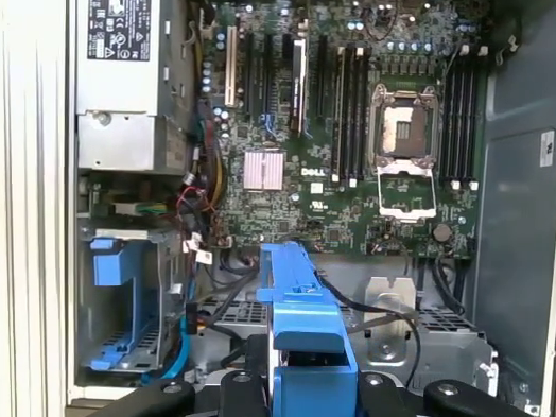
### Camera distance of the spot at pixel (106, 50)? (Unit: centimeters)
approx. 33.7 centimeters

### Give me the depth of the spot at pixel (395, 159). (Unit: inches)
approx. 19.4 inches

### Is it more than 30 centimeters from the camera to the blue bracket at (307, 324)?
no

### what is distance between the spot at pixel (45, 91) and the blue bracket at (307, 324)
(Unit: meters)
approx. 0.528 meters

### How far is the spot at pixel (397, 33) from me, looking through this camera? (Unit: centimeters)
approx. 48.5 centimeters

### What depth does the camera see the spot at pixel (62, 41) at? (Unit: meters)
approx. 0.333 meters

